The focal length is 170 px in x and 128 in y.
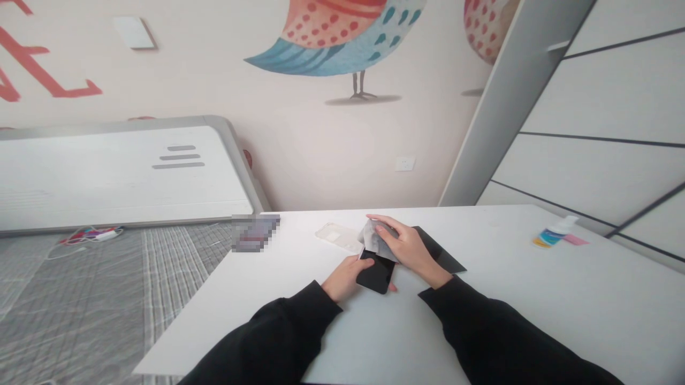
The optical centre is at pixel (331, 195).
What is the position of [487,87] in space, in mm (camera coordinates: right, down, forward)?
(589, -541, 642)

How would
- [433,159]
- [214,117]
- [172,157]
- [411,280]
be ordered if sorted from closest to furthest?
[411,280], [214,117], [172,157], [433,159]

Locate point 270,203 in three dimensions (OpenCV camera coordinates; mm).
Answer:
(-354, 62, 972)

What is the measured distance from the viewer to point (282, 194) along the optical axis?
0.942m

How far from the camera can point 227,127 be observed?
617mm

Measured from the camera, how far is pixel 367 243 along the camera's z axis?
30.2 cm

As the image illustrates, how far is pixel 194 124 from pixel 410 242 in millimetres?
822

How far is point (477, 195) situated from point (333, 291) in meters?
0.903

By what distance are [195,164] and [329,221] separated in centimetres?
60.9

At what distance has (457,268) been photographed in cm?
34.3

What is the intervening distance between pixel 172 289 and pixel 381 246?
2.222 feet

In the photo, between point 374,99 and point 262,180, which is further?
point 262,180

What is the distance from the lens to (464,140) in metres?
0.771

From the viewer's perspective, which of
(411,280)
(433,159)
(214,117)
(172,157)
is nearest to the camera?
(411,280)

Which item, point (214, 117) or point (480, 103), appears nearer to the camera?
point (214, 117)

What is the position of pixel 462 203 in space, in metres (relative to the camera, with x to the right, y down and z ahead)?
(0.677, 0.054, 0.878)

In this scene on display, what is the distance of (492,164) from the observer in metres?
0.707

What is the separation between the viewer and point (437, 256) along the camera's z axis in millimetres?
374

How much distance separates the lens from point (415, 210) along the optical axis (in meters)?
0.562

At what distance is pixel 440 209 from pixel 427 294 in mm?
381

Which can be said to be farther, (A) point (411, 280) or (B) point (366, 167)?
(B) point (366, 167)

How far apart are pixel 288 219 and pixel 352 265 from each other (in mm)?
340

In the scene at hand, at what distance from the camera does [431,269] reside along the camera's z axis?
262mm
